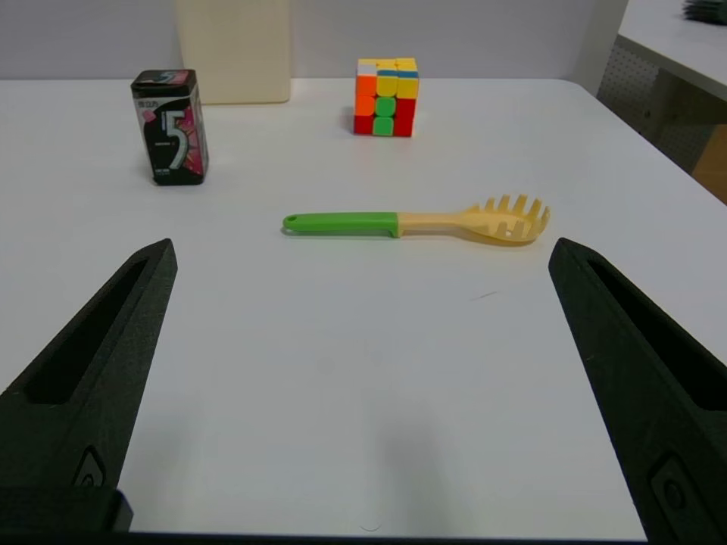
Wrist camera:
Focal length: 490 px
### 50 millimeters: is pixel (89, 427) farther than that from the camera?
yes

### Verify: the pasta spoon @ (416, 222) has smaller depth from the camera than the point @ (233, 50).
yes

### I'd like the distance from the camera to pixel (338, 456). Give it in mm. A rough figure will do.
approx. 208 millimeters

### Which one's further back, the puzzle cube @ (386, 96) or pixel (569, 488)?
the puzzle cube @ (386, 96)

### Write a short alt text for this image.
Gripper facing household items on a white table

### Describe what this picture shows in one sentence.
A white table seen between two dark gripper fingers holds a green-handled pasta spoon, a black container with a large 5 on it, and a colorful puzzle cube, with a cream-colored object standing at the back.

